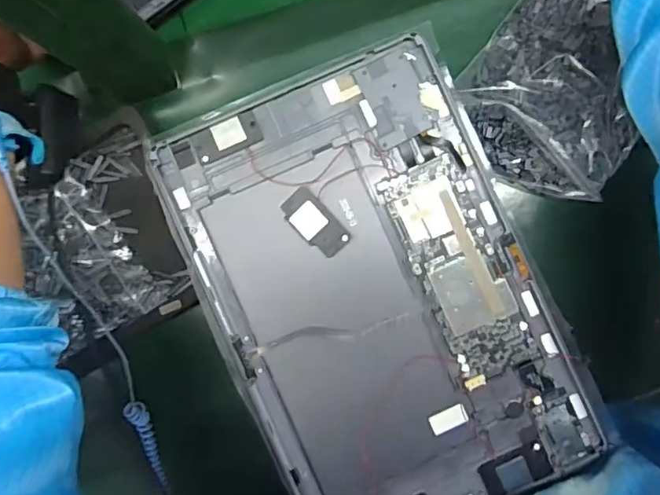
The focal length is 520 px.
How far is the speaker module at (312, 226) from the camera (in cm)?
28.8
